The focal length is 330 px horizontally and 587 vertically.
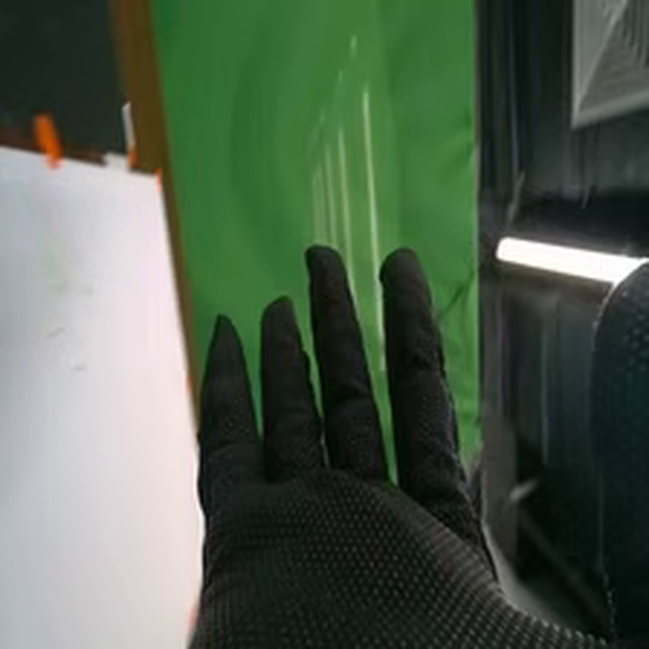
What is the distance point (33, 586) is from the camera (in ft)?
0.585

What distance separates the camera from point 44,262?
207mm

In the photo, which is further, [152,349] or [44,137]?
[152,349]

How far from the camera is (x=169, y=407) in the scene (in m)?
0.367

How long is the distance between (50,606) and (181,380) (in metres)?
0.228

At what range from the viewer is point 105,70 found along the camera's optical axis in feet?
0.992

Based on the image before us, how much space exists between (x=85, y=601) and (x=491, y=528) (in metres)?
3.543

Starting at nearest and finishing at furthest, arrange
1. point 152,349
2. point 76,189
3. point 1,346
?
point 1,346
point 76,189
point 152,349

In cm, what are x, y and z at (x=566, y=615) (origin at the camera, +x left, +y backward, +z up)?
(-179.0, -243.2, -123.9)

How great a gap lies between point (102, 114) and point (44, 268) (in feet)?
0.400

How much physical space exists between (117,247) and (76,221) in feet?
0.171

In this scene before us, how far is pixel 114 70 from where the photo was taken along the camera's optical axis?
0.320 metres

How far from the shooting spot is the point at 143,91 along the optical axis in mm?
387

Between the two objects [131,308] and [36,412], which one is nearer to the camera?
[36,412]

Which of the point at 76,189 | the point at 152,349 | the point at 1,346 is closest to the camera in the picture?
the point at 1,346

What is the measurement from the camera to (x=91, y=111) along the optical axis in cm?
27.3

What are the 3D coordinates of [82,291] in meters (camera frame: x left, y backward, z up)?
(0.182, -0.240, 0.013)

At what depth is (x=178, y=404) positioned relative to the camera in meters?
0.393

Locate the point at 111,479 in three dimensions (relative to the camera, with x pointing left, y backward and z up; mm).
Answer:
(168, -253, -69)

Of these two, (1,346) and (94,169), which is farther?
(94,169)

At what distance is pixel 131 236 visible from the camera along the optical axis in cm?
32.1

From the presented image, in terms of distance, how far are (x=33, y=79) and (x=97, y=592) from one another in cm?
19.8

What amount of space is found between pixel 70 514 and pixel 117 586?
58 mm
